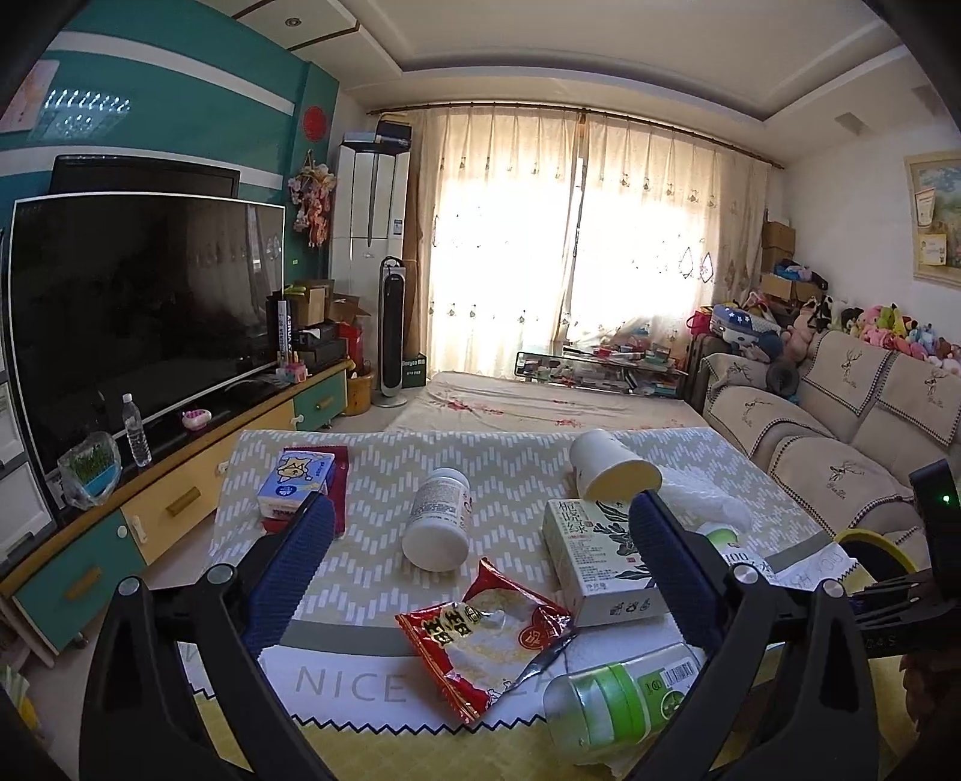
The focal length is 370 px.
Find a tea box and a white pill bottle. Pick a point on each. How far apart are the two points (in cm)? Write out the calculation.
Tea box: at (601, 559), depth: about 21.6 cm
White pill bottle: at (439, 520), depth: about 23.7 cm
Difference across the image: about 10.9 cm
Depth difference = 23.7 - 21.6 = 2.1 cm
Straight-line distance = sqrt(difference across the image^2 + depth difference^2) = sqrt(10.9^2 + 2.1^2) = 11.1 cm
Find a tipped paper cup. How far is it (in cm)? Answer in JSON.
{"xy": [610, 466], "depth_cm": 29.2}
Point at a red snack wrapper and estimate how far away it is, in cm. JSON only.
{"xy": [487, 637], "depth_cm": 18.2}
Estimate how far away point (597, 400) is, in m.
2.26
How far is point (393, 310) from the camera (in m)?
2.31
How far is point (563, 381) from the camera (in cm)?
255.9
